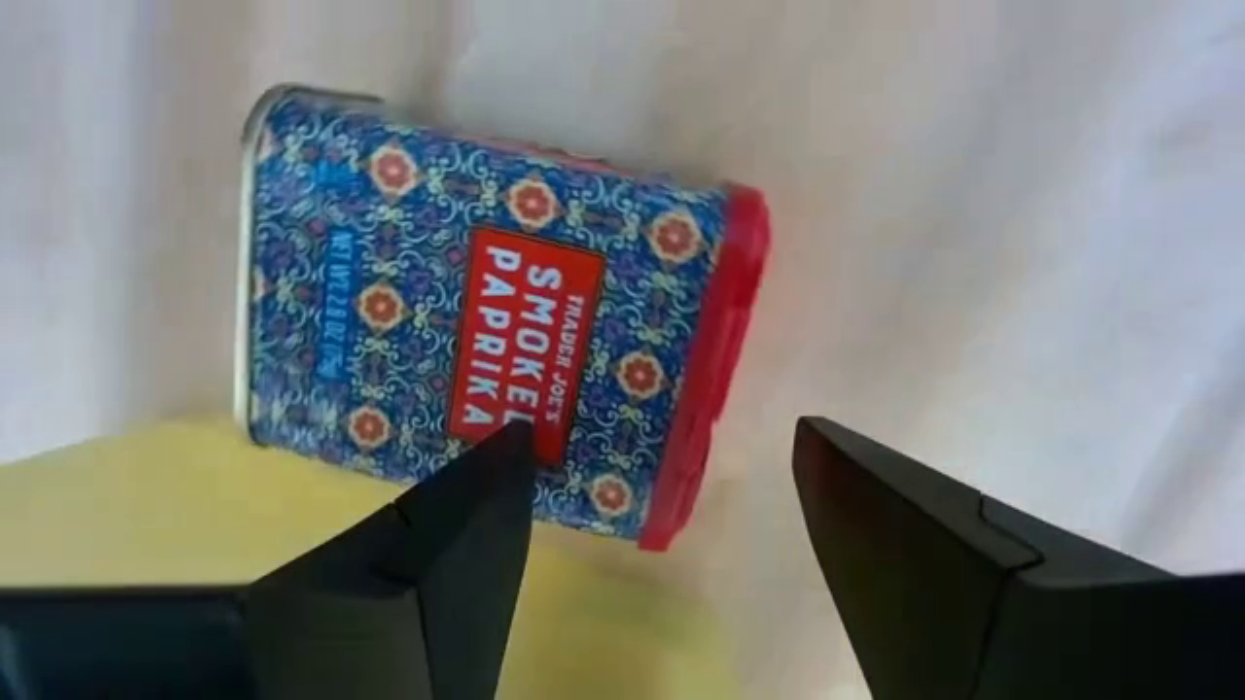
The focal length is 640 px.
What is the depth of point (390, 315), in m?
0.103
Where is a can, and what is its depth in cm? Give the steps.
Position in the image: (491, 282)
Edges: (240, 259), (728, 375)
Apparent size = √((728 − 240)² + (375 − 259)²) = 502 px
Physical size ≈ 8.1 cm
Distance from the camera = focal length × physical size / apparent size = 640 × 8.1 / 502 = 10.3 cm
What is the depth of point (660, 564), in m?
0.159
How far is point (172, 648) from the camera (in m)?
0.036
